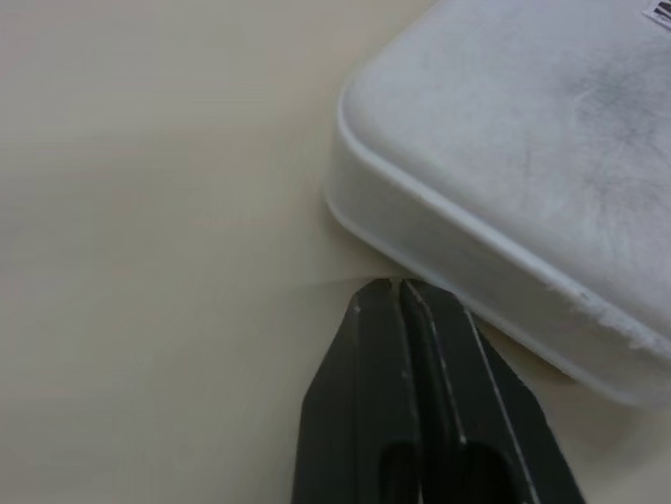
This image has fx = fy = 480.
- How far does the spot at pixel 566,203 lie from the point of view of this shot?
A) 0.04 m
B) 0.08 m
C) 0.02 m
D) 0.01 m
- B
- So is the spot at pixel 428,128 further from the camera than 0.06 m, would you say?
A) Yes
B) No
- A
- Say how far the spot at pixel 576,162 is from the spot at pixel 506,369.
A) 0.20 m
B) 0.02 m
C) 0.09 m
D) 0.04 m
- D
- What's the depth to the spot at pixel 629,171?
A) 0.06 m
B) 0.08 m
- B
- camera to the spot at pixel 634,221 distance pls
A) 0.08 m
B) 0.17 m
- A
- Tell me which of the spot at pixel 486,269 and the spot at pixel 506,369 sits nearer to the lens.
A) the spot at pixel 486,269
B) the spot at pixel 506,369
- B
